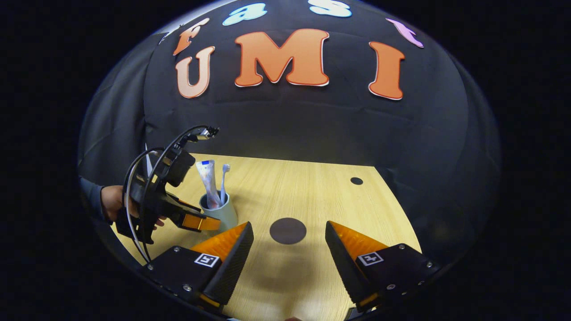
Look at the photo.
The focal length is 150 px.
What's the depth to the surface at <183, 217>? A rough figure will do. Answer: 0.18 metres
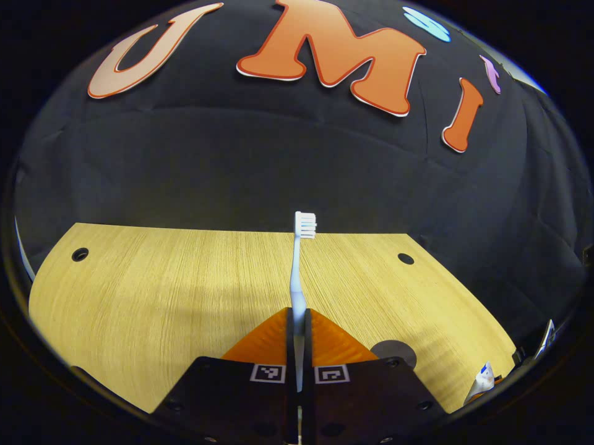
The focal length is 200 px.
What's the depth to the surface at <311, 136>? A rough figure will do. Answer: 0.36 metres
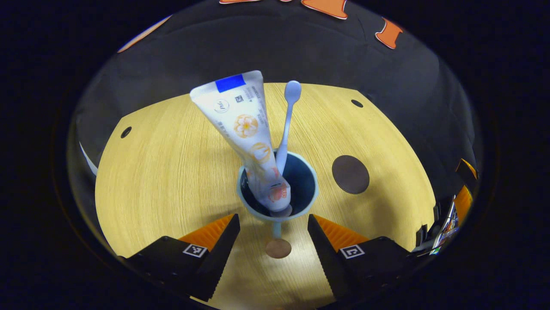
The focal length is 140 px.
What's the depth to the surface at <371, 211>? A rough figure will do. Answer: 0.21 metres
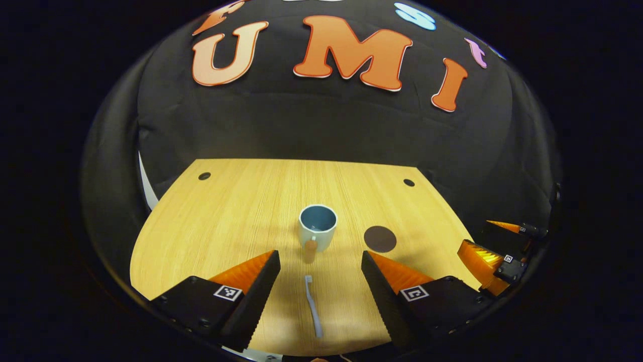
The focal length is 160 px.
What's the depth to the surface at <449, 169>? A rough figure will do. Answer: 0.76 metres
